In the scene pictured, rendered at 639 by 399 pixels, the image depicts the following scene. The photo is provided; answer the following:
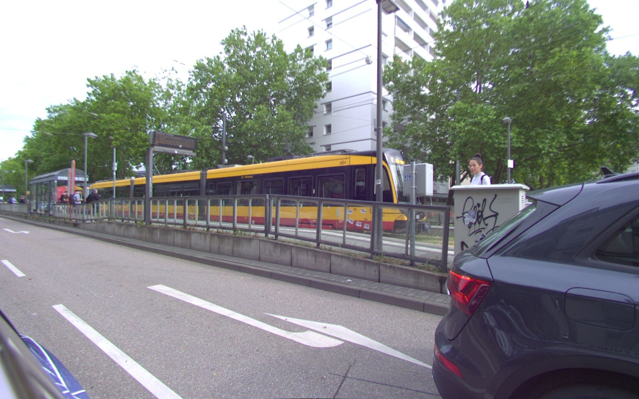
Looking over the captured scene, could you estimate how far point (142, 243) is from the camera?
10928 mm

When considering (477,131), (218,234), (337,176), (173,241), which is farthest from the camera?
(477,131)

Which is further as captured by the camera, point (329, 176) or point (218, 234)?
point (329, 176)

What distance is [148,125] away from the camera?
51.1 meters

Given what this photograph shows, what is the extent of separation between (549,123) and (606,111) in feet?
13.7

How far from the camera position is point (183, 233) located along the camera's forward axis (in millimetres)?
9443

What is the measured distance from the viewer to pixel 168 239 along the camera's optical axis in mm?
10050

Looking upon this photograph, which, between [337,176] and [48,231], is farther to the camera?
[48,231]

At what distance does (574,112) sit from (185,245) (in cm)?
2913

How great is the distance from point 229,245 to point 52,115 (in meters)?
58.2

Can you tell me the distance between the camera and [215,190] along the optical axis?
1971cm

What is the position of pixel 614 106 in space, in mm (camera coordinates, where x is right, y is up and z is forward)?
(24863, 7434, 27519)

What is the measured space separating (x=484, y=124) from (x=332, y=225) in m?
20.2

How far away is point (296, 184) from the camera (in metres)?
14.9

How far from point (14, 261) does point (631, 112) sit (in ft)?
136

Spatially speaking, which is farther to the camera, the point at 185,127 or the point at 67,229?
the point at 185,127

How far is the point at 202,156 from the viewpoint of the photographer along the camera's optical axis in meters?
36.4

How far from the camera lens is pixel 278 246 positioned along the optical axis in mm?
6803

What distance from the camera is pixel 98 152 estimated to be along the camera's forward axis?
145ft

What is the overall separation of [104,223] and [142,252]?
18.4 feet

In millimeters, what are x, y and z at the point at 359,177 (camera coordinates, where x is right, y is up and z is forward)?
(1720, 795, 12712)

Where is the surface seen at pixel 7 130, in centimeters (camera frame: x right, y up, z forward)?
(-3323, 716, 3591)

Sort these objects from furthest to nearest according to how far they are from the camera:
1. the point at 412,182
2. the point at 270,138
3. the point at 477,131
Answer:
1. the point at 270,138
2. the point at 477,131
3. the point at 412,182
